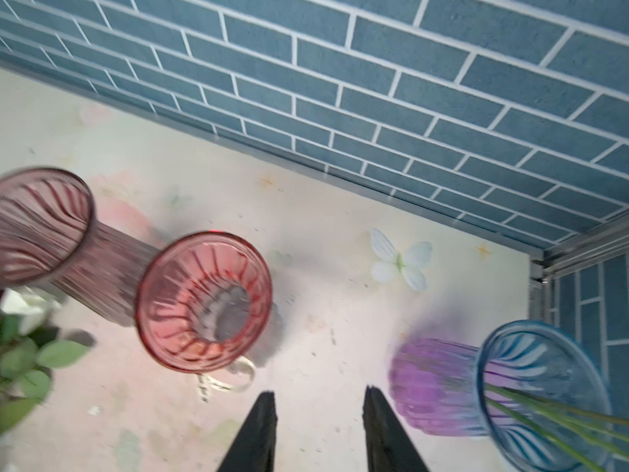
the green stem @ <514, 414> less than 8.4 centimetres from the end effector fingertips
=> no
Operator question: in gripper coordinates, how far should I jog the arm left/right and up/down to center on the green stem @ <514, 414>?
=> right 14.8 centimetres, down 12.3 centimetres
